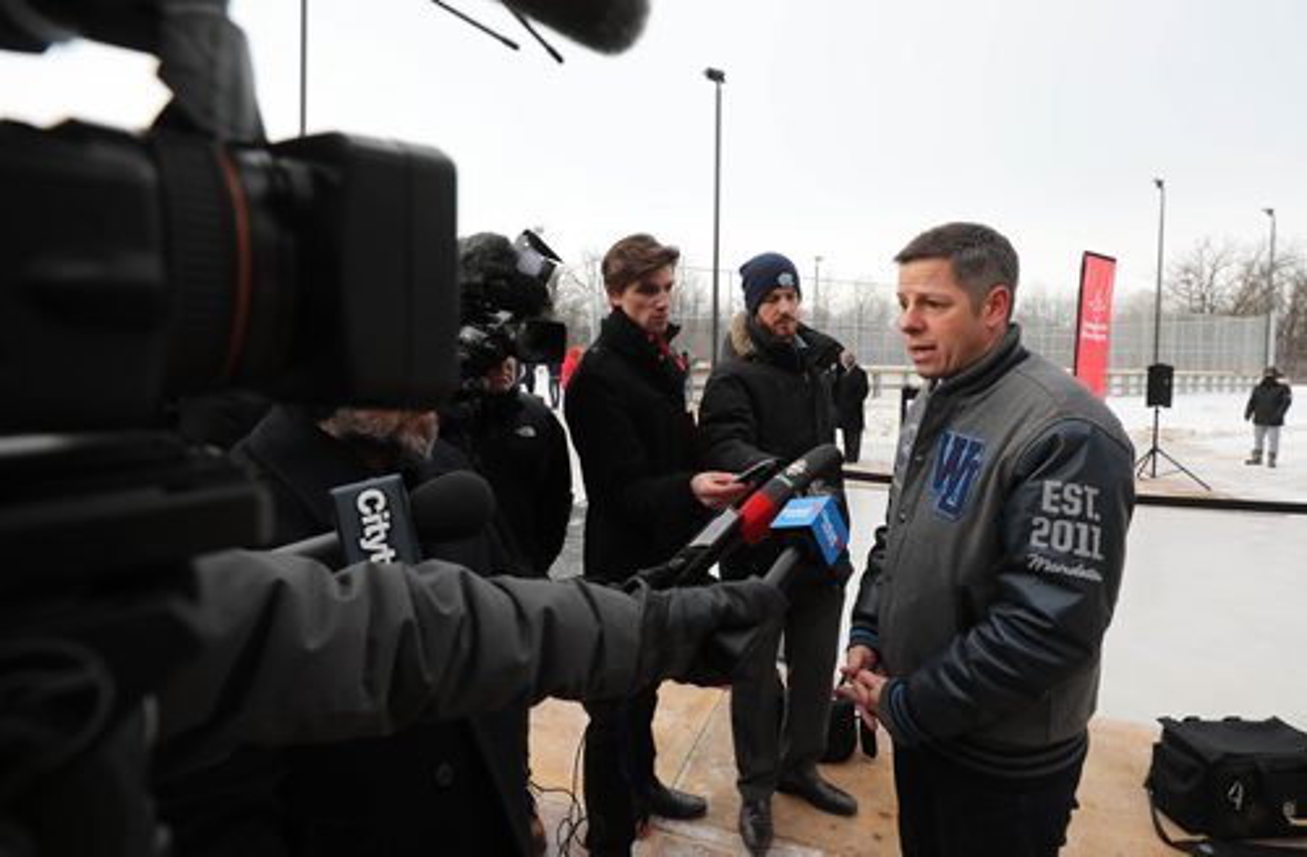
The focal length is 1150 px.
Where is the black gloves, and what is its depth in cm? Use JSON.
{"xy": [704, 628], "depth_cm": 132.3}
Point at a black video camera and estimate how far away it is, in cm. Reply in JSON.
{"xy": [505, 304], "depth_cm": 232.6}
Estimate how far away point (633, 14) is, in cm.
105.7
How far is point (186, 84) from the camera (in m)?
0.899
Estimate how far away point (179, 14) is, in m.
0.888
